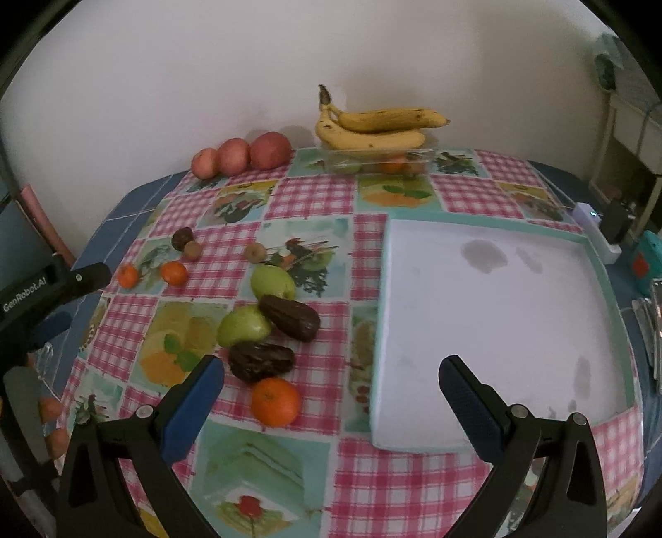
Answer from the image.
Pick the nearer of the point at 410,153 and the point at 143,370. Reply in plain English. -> Looks like the point at 143,370.
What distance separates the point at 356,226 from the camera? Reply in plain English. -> Around 298mm.
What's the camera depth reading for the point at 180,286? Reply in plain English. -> It's about 284mm away.
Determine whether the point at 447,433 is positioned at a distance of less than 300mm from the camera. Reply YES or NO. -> YES
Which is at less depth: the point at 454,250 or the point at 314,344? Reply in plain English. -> the point at 314,344
